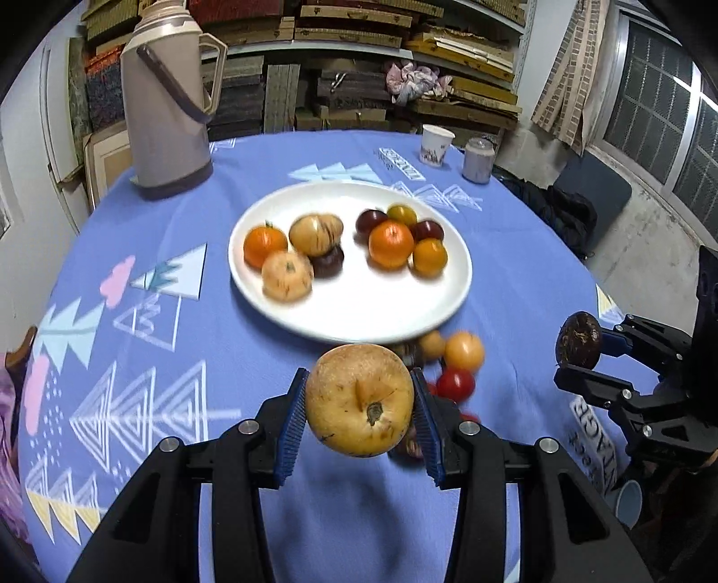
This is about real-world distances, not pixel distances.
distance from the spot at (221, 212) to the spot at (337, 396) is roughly 36.0 cm
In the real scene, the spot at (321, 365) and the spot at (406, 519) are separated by 14.1 cm, point to point.
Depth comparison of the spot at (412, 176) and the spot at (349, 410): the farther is the spot at (412, 176).
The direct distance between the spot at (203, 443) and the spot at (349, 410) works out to 5.3 cm.
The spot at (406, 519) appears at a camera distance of 14.7 cm.
